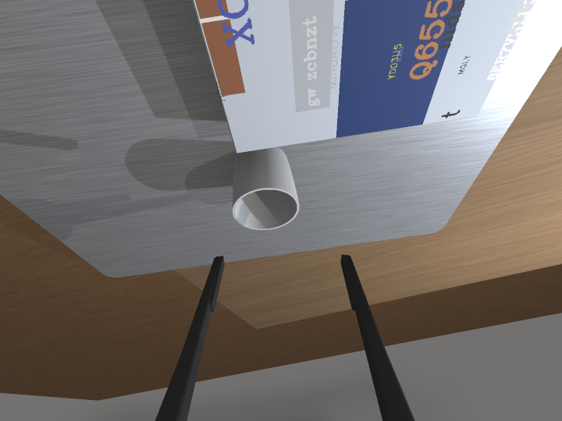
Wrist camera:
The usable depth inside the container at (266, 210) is 5 centimetres.
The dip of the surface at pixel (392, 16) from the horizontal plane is 0°.
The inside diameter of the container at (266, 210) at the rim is 5 centimetres.
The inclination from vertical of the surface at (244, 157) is 4°.
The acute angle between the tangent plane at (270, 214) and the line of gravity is 1°.
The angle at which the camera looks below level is 38°.
